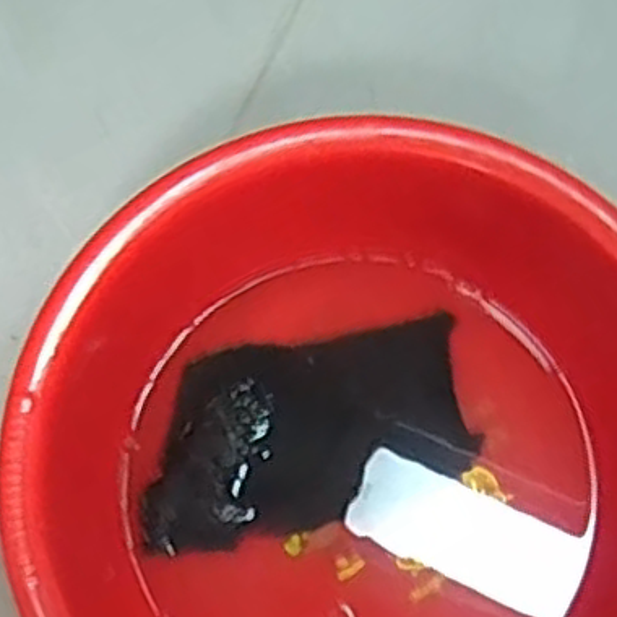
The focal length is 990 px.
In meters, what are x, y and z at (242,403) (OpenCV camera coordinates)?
(-0.041, 0.060, 0.624)

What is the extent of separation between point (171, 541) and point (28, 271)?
213mm

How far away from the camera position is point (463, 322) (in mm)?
653

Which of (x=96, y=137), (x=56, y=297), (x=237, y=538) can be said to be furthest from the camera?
(x=96, y=137)

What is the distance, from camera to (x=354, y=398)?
0.639m

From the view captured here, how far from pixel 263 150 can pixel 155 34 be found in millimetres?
205

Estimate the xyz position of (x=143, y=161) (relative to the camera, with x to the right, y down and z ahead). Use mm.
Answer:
(-115, -102, 707)

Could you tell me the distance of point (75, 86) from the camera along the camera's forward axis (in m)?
0.721

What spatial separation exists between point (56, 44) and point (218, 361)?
0.883 ft

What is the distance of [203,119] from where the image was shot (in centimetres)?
71.5

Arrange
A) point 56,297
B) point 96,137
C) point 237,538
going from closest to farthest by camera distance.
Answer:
point 56,297, point 237,538, point 96,137

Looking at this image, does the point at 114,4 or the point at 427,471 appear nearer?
the point at 427,471

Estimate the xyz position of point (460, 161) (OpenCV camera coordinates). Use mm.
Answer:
(86, -83, 571)

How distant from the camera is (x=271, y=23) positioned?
723 mm

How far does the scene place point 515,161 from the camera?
56.9 centimetres

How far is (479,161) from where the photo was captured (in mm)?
572

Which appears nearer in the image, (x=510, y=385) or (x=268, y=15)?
(x=510, y=385)

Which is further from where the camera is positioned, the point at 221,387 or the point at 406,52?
the point at 406,52

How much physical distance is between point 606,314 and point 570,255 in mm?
40

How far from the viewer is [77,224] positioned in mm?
691

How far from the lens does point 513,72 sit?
72.8 cm

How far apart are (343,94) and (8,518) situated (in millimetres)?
383

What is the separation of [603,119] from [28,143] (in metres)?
0.405
